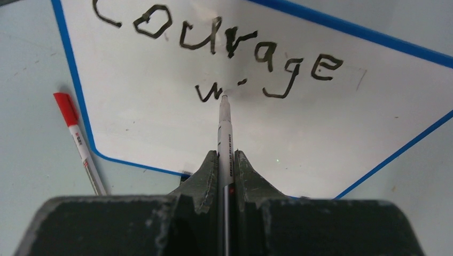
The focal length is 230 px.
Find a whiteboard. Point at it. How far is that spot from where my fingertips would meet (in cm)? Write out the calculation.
Where the fingertips would meet: at (227, 156), depth ≈ 14.9 cm
Whiteboard: at (340, 98), depth ≈ 17.8 cm
Forward = object depth − fingertip depth = 17.8 − 14.9 = 2.9 cm
Right of the fingertips ≈ 8.8 cm
Down from the fingertips ≈ -4.1 cm
Straight-line distance = √(forward² + right² + down²) = √(2.9² + 8.8² + (-4.1)²) = 10.1 cm
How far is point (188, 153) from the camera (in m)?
0.247
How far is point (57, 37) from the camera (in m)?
0.272
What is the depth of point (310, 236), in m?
0.031
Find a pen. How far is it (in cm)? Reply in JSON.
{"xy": [225, 153], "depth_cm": 13.2}
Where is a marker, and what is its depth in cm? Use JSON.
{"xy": [65, 102], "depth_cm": 26.6}
